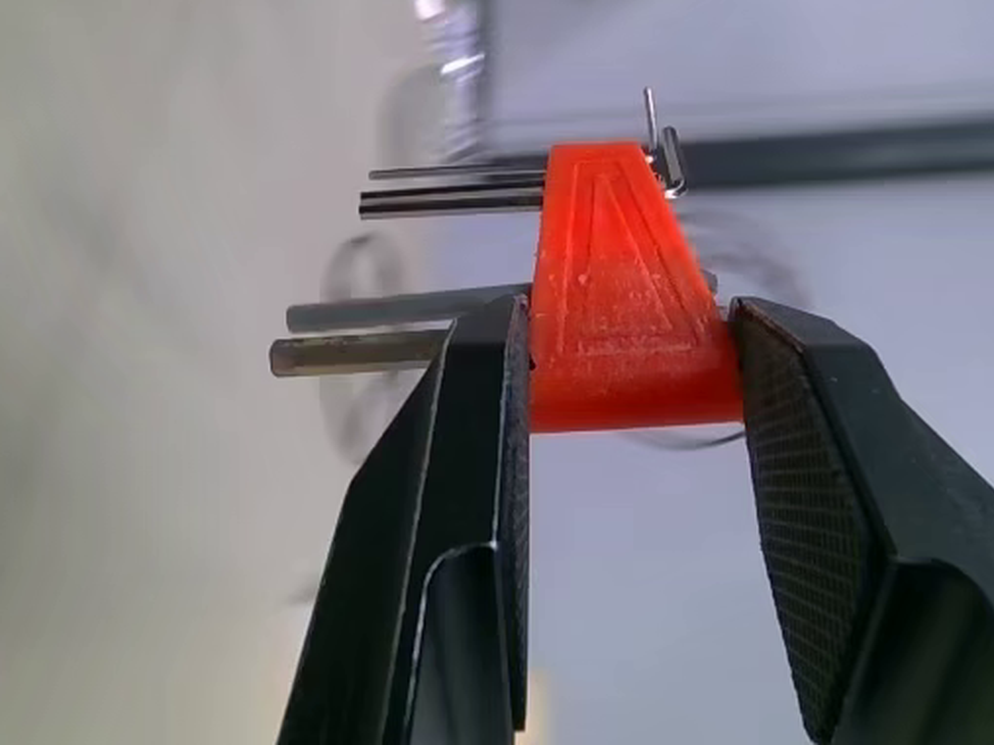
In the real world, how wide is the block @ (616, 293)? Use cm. 2.4 cm
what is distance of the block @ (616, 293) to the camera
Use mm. 107 mm
